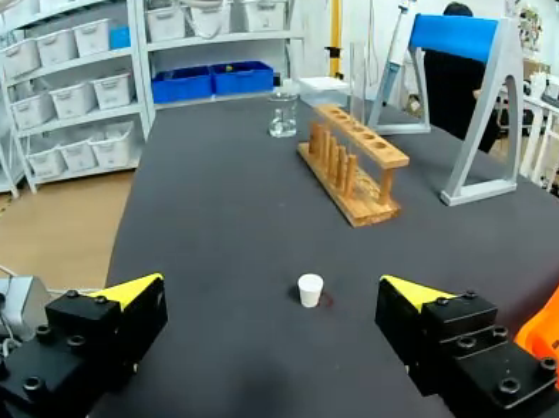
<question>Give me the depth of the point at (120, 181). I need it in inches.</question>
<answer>roughly 79.1 in</answer>
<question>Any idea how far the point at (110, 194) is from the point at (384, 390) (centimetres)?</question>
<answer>roughly 212.0 cm</answer>
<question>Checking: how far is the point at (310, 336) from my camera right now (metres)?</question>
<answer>roughly 0.239 m</answer>
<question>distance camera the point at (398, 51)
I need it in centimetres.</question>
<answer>roughly 47.3 cm</answer>
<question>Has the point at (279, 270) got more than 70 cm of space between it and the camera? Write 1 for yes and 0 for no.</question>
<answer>0</answer>
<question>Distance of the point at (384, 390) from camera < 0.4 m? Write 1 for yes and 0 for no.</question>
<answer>1</answer>
